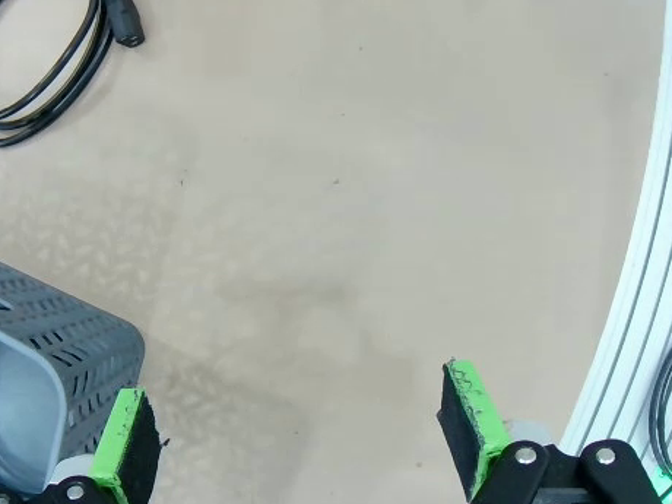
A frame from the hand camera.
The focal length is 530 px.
How far back from the lens is the surface at [104, 133]?
(A) 49 centimeters (B) 33 centimeters
Answer: (B)
Let me know the depth of the surface at [43, 102].
(A) 51 centimeters (B) 33 centimeters
Answer: (B)
Distance from the surface at [43, 102] to the surface at [209, 56]?
(A) 21 centimeters (B) 56 centimeters (C) 13 centimeters (D) 34 centimeters
Answer: (C)
How far is the surface at [234, 273] from where the picture was taken?
(A) 34 centimeters (B) 159 centimeters (C) 95 centimeters (D) 57 centimeters
Answer: (A)
How distant is the surface at [653, 54] from the surface at [409, 335]?
(A) 27 centimeters (B) 12 centimeters (C) 18 centimeters
Answer: (A)
